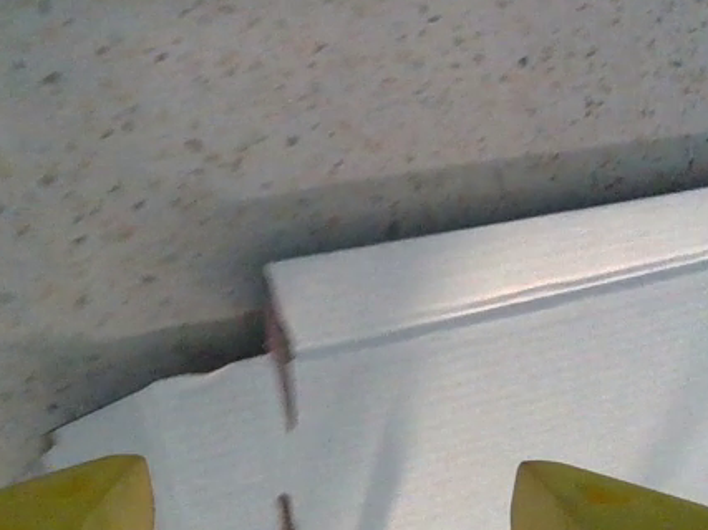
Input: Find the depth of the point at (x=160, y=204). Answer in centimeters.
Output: Around 16.0 centimeters.
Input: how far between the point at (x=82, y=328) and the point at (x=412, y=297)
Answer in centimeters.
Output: ~9.2 centimeters
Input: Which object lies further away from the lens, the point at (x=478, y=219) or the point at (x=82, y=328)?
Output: My answer is the point at (x=478, y=219).
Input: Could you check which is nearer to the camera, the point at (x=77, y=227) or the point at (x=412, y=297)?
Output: Closer: the point at (x=77, y=227)
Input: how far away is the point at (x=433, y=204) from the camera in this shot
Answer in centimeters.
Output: 19.0 centimeters from the camera.
